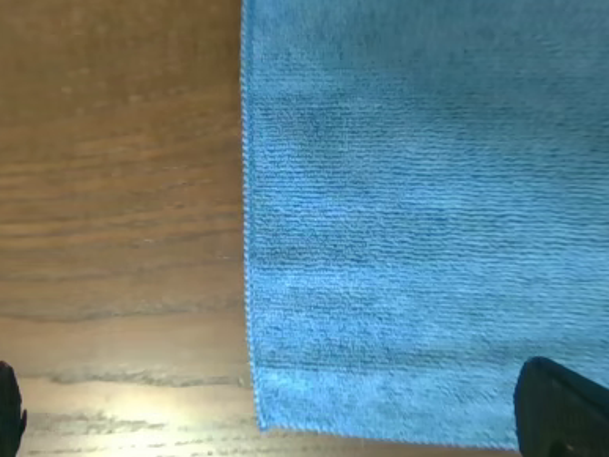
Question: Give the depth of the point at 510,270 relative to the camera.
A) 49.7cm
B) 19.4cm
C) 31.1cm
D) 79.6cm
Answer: B

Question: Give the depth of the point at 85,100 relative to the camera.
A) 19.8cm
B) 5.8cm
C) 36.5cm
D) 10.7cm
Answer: A

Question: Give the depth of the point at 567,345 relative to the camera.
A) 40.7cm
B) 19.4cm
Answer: B

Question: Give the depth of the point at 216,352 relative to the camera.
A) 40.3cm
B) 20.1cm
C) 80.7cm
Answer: B

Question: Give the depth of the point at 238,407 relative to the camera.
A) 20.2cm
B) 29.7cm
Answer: A

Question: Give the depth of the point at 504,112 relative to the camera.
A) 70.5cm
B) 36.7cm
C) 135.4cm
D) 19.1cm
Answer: D

